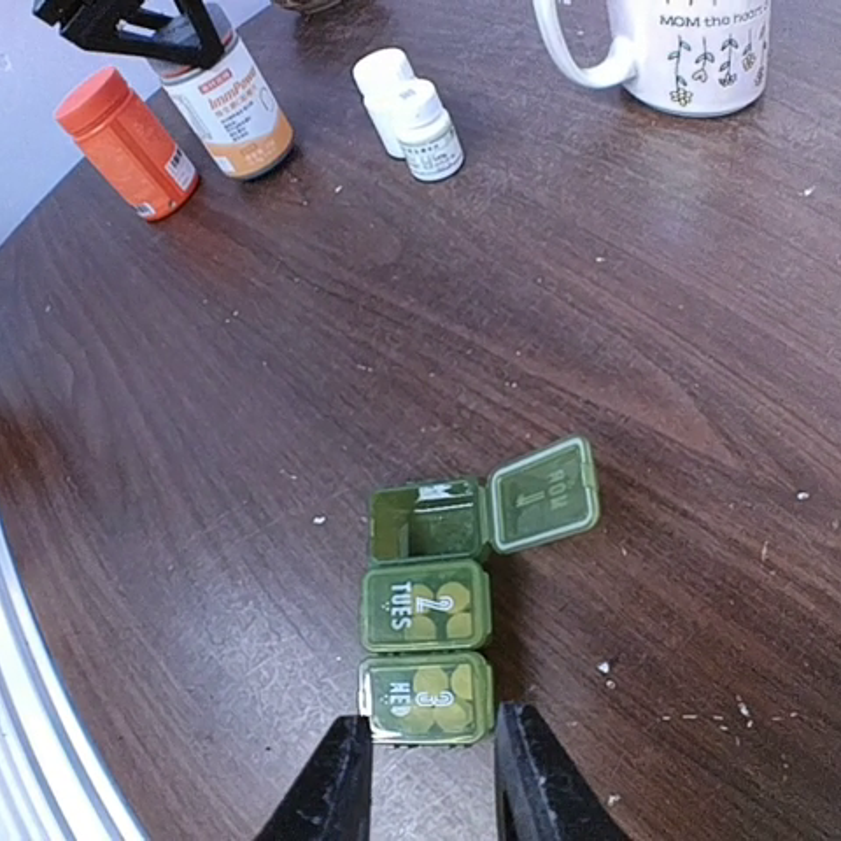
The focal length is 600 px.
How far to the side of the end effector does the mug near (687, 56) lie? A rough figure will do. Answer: right: 13 cm
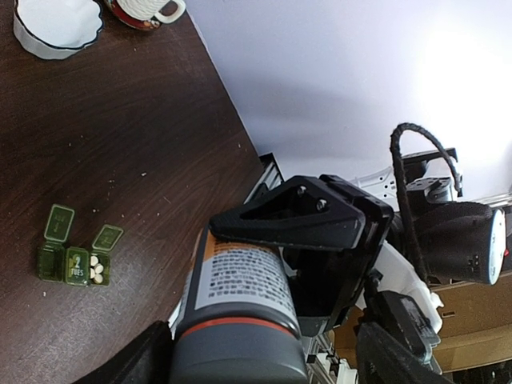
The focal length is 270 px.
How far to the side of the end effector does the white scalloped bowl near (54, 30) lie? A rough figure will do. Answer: left: 29 cm
